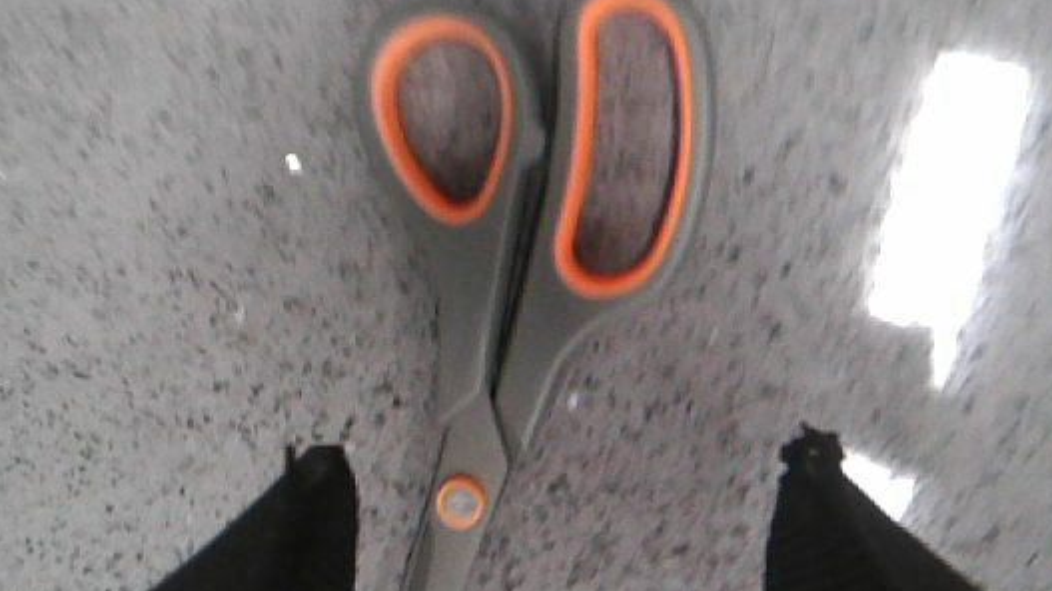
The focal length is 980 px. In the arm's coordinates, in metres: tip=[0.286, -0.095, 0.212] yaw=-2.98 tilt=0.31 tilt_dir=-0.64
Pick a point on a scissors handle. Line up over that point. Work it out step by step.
Scissors handle: at (569, 296)
Spot straight below the gripper: (658, 331)
Error right in the picture: about -0.018 m
Error up in the picture: about 0.008 m
Picture right, in the arm's axes = (cos(yaw), sin(yaw)) = (cos(-2.98), sin(-2.98)) = (-0.987, -0.161)
Picture up, in the arm's axes = (-sin(yaw), cos(yaw)) = (0.161, -0.987)
Move = error right * picture right + error up * picture up = -0.018 * (-0.987, -0.161) + 0.008 * (0.161, -0.987) = (0.019, -0.005) m
New position = tip + move = (0.286, -0.095) + (0.019, -0.005) = (0.305, -0.100) m
Length of the move = sqrt(0.019^2 + (-0.005)^2) = 0.01965 m
Already lined up (within 0.02 m)? 0.01965 < 0.02, so yes
